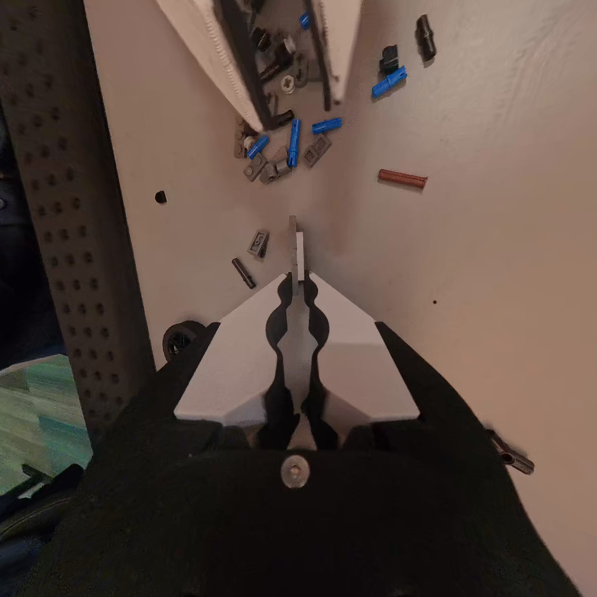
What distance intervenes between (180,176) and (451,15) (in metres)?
0.172

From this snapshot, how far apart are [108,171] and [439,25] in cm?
23.3

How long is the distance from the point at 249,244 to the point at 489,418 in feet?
0.567

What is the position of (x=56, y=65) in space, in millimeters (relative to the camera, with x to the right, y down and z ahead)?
(-174, -168, 180)

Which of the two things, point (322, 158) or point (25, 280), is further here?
point (25, 280)

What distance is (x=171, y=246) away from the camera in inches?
7.73

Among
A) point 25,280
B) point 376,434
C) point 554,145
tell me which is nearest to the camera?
point 376,434

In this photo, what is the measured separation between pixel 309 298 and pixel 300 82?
0.118 m

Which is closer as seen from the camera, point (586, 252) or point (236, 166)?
point (586, 252)

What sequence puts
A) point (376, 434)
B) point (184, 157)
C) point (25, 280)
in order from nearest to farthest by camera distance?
1. point (376, 434)
2. point (184, 157)
3. point (25, 280)

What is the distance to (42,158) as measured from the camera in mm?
203

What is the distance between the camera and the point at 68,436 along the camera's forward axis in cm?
182.6

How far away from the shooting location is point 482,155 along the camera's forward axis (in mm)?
115

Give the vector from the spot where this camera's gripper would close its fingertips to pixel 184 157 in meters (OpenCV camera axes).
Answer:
(-0.081, -0.084, 0.024)

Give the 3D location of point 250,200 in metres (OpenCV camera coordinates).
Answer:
(-0.031, -0.064, 0.164)

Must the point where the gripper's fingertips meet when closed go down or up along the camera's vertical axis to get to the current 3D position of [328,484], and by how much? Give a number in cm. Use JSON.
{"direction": "down", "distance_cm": 5.0}

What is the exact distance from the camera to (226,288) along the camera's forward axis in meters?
0.184

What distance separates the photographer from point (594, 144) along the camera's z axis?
101 millimetres

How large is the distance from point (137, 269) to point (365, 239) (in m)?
0.192

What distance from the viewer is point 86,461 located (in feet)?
5.903

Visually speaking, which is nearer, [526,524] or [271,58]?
[526,524]

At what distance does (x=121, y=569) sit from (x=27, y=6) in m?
0.327

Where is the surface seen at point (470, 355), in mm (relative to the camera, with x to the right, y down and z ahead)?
(91, 30, 132)

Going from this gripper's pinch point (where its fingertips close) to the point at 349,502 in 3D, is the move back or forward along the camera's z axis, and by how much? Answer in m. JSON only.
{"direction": "back", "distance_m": 0.107}

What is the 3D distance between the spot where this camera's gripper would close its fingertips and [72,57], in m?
0.231

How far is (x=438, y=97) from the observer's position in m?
0.117

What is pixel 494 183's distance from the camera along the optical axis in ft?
0.380
